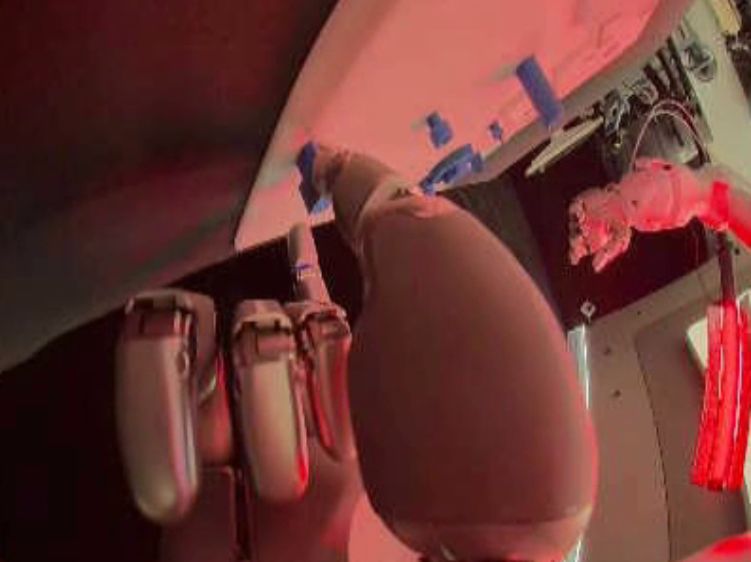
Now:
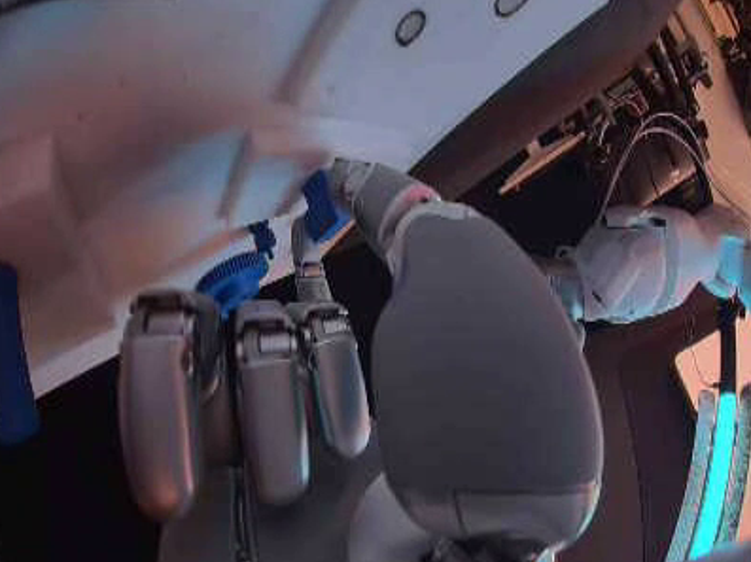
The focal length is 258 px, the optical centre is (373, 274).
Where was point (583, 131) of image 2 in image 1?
[601, 117]
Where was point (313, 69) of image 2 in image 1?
[569, 61]
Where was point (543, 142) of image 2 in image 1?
[567, 128]
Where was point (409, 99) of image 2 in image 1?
[567, 78]
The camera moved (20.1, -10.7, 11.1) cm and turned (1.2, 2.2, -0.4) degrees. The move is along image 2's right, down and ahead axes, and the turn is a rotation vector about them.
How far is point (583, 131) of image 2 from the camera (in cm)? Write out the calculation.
Same point in image 1: (601, 117)
Lens distortion: too large to triangulate
Depth ≈ 97.8 cm
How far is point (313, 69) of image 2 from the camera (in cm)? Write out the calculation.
Same point in image 1: (569, 61)
Lens distortion: too large to triangulate
Depth ≈ 7.0 cm
